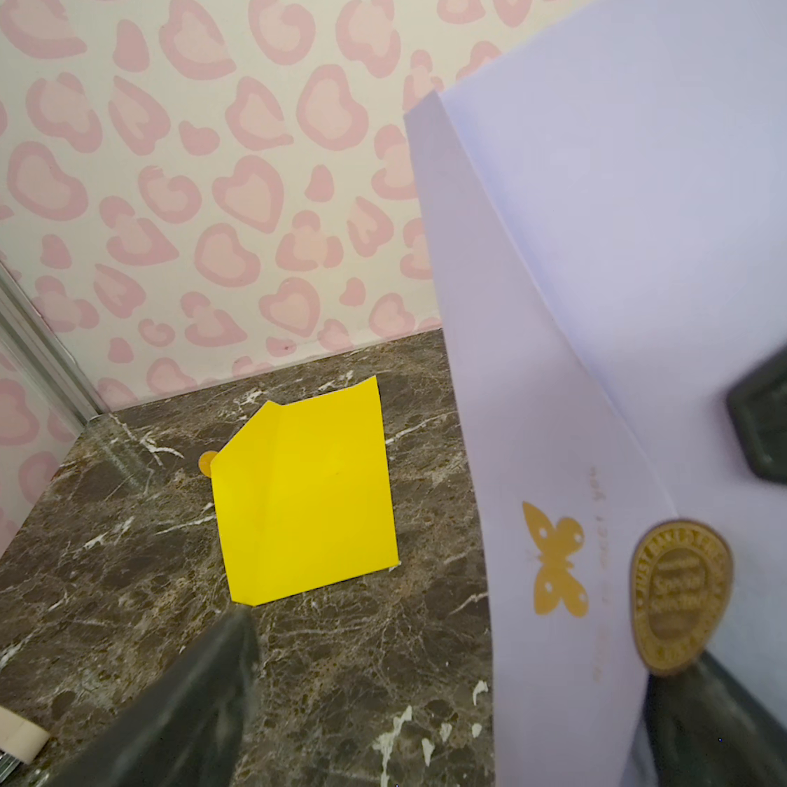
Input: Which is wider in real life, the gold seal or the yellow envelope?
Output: The yellow envelope.
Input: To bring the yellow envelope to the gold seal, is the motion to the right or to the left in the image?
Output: Right.
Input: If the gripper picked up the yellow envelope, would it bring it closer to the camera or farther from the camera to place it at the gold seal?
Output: Closer.
